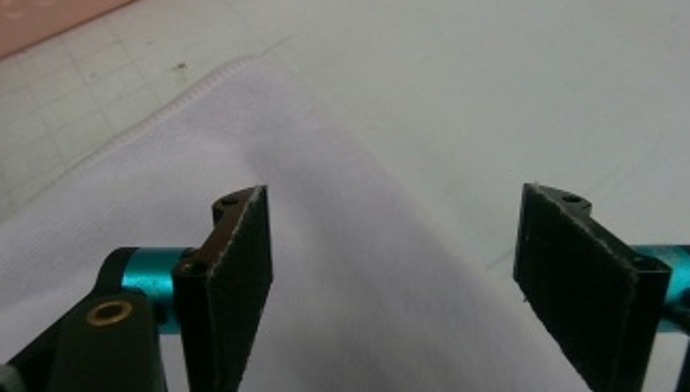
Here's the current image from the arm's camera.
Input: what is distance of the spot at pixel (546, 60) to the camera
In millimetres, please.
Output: 207
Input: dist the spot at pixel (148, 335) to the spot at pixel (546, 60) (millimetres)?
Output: 202
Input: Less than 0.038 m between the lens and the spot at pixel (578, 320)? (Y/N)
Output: N
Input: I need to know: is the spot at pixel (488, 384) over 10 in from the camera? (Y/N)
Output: N
